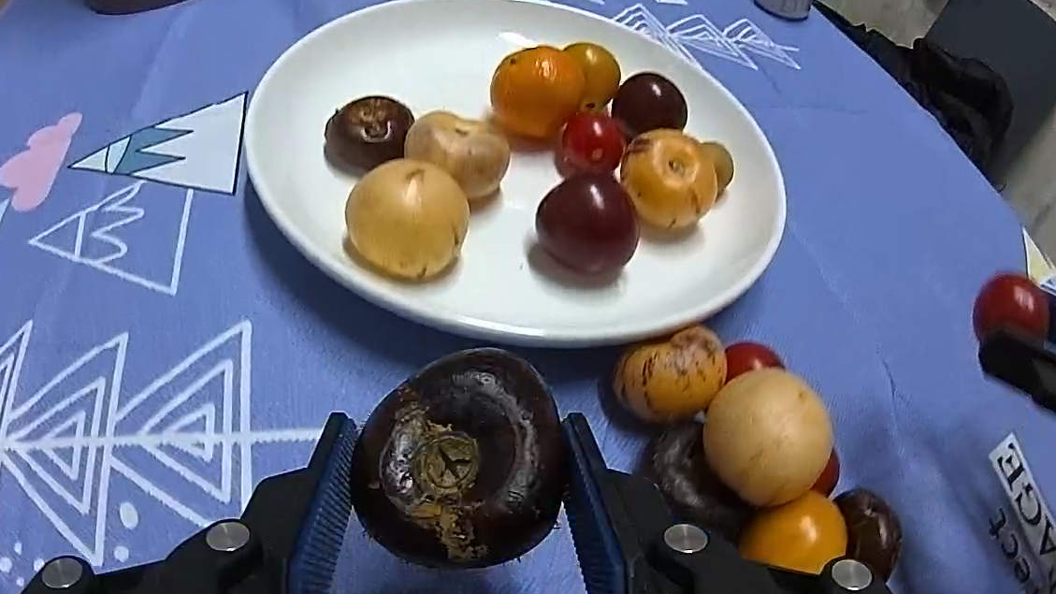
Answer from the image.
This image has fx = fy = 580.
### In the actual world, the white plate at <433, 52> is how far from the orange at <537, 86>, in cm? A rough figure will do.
It's about 10 cm.

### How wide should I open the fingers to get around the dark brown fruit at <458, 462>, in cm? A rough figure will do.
Somewhere near 4 cm.

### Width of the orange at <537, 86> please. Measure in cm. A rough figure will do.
Close to 4 cm.

